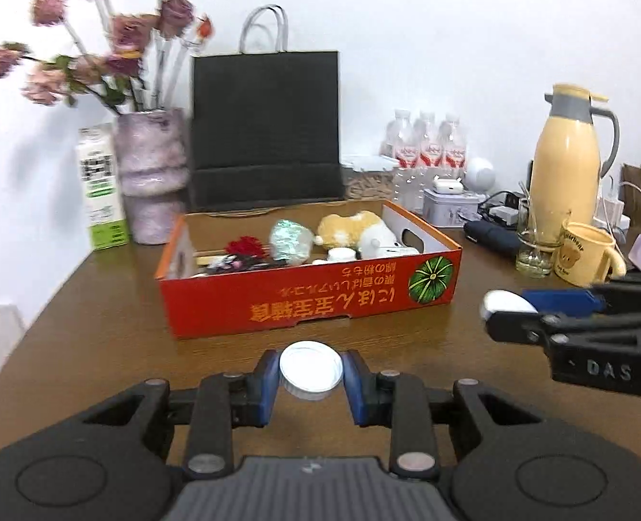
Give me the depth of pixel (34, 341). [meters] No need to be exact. It's about 0.32 m away.
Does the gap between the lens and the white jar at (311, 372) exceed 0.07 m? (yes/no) Yes
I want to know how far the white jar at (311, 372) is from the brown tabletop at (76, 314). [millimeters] It comes to 395 mm.
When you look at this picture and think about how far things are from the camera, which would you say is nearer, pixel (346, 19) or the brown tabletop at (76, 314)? The brown tabletop at (76, 314) is the nearer one.
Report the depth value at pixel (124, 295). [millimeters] Around 431 mm.
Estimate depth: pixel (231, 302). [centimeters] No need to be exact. Roughly 34 cm from the viewpoint.
